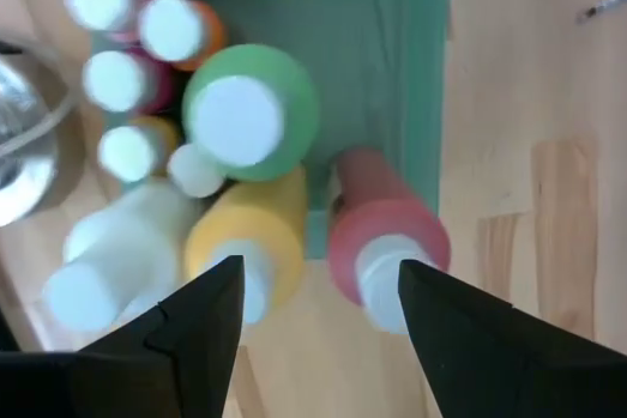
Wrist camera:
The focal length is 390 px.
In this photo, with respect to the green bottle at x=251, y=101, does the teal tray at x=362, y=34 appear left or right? right
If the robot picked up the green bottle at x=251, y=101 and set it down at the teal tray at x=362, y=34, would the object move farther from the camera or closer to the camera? farther
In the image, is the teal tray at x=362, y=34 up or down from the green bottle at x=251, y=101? up
